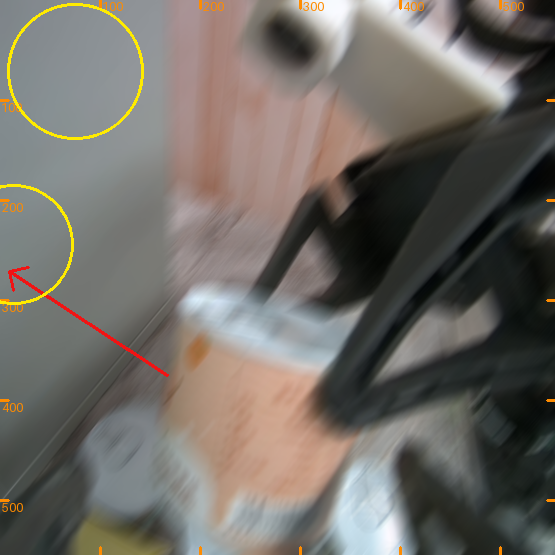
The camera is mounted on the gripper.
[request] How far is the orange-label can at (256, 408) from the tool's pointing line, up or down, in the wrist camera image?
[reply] up by 2.1cm
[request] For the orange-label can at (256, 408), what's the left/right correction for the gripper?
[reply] right by 0.6cm
